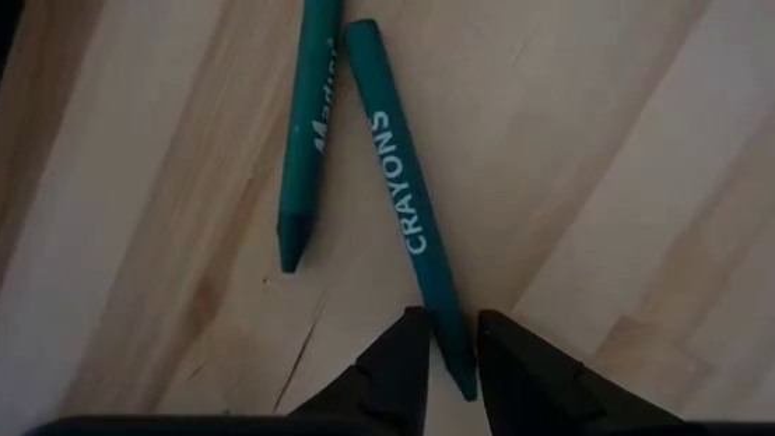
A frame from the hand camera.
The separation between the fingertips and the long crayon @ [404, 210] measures 3 centimeters.
